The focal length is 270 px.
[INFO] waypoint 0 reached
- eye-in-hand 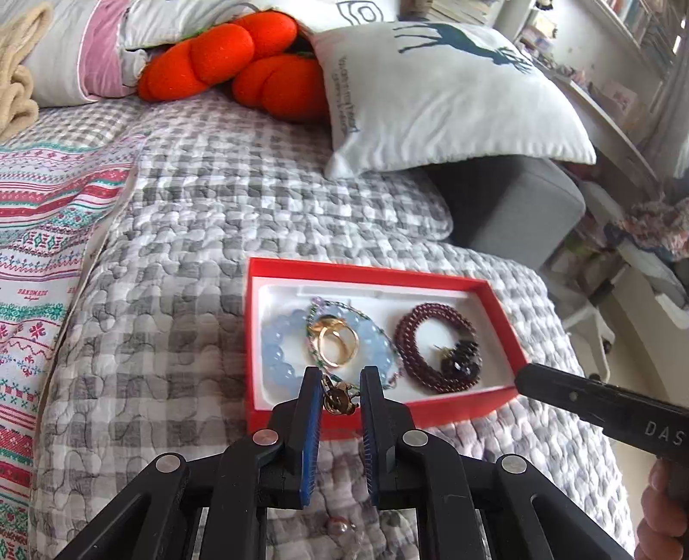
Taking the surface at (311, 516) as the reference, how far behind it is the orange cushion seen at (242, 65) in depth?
approx. 33.0 cm
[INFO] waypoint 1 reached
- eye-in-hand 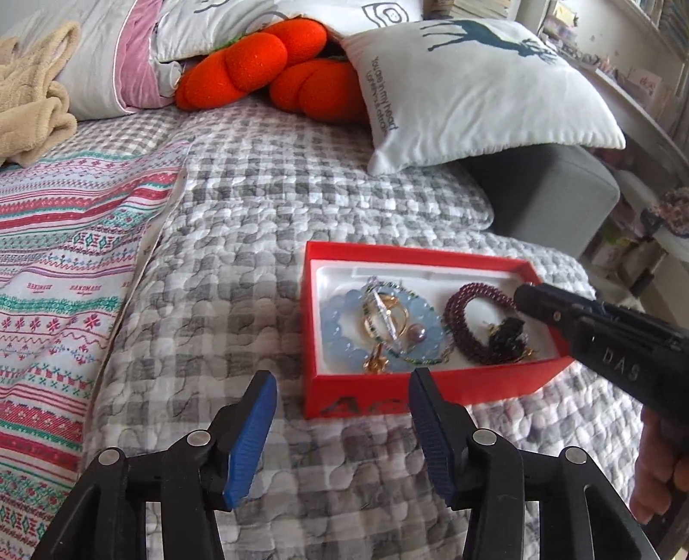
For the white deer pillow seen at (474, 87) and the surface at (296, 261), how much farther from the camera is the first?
approx. 7.3 cm
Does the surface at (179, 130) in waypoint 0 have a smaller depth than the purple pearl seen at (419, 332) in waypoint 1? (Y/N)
N
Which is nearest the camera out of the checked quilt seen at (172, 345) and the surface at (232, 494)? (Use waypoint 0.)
the surface at (232, 494)
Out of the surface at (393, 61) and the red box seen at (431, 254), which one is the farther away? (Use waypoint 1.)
the surface at (393, 61)
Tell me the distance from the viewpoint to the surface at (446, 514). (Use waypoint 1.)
approx. 14.7 cm
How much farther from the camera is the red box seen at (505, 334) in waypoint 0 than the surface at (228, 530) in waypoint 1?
9.1 cm
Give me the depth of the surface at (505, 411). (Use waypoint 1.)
approx. 20.2 cm
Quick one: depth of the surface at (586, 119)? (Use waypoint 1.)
approx. 30.1 cm
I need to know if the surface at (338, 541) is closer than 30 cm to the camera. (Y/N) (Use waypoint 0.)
Y
